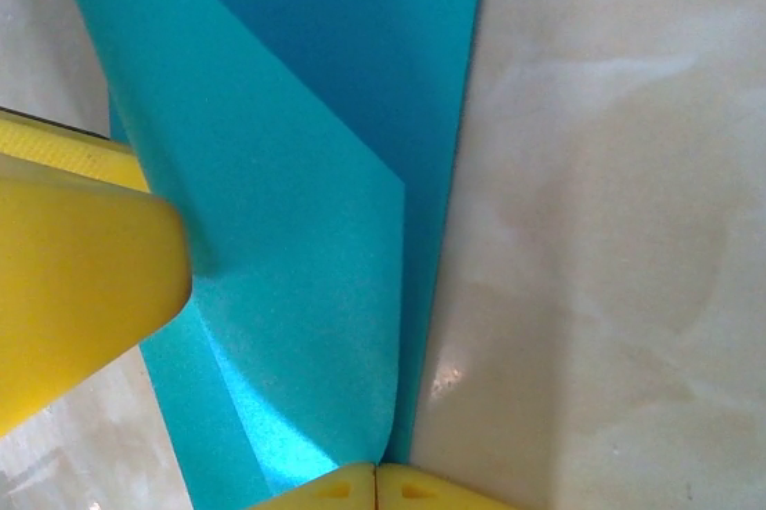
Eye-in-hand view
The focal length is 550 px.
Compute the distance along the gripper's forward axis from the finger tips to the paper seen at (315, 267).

About 0.012 metres

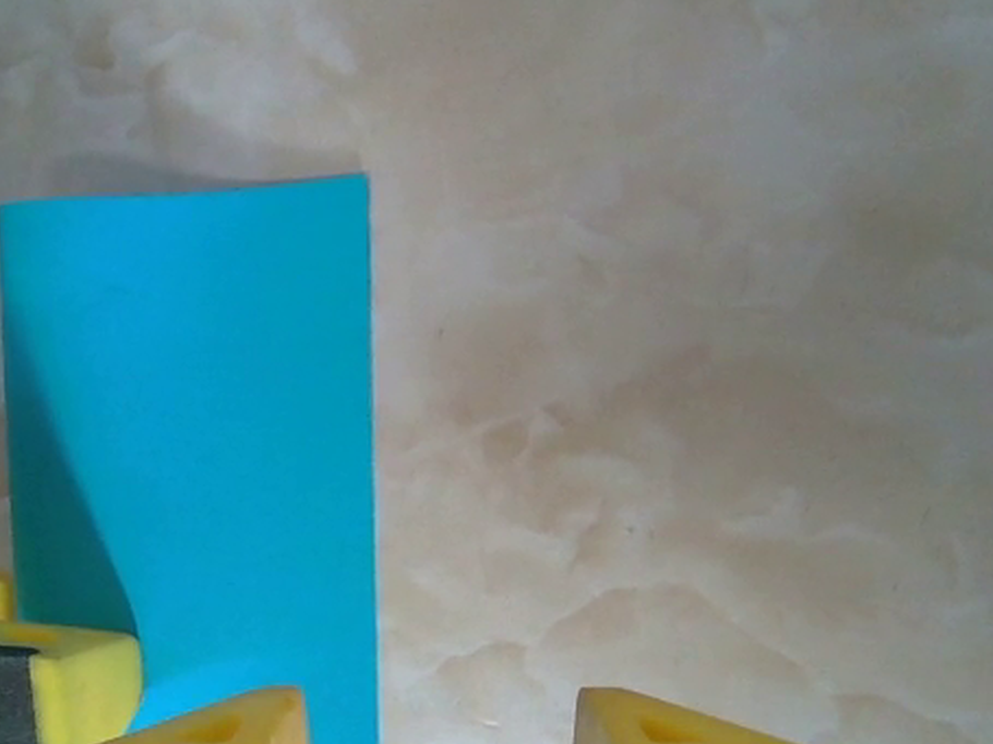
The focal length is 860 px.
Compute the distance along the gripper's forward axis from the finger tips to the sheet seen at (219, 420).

About 0.099 metres

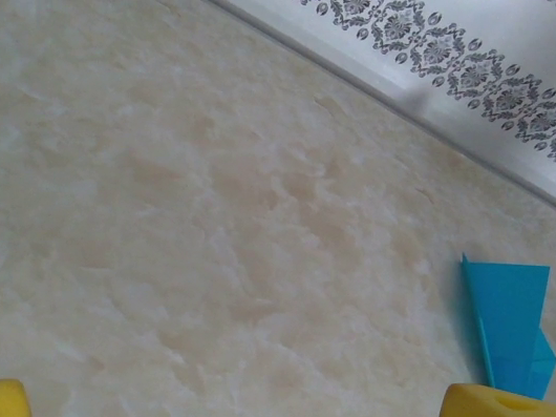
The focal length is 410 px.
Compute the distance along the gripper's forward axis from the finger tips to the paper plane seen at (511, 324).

About 0.252 metres

